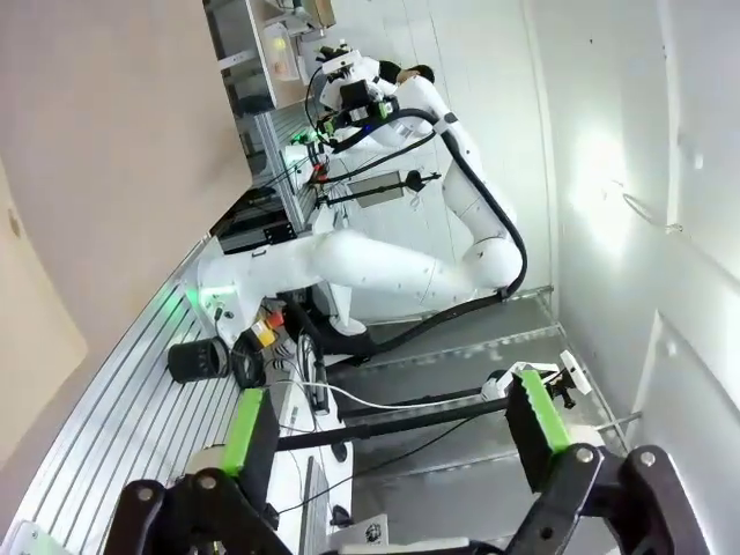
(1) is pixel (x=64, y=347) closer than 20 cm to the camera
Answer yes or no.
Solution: no
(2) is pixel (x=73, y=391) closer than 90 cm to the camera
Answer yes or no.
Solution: yes
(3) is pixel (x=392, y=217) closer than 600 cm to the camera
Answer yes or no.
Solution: yes
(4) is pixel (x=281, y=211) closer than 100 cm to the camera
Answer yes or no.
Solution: no
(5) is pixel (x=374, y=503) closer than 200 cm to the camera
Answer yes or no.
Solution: no
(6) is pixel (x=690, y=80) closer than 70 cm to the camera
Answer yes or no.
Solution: no
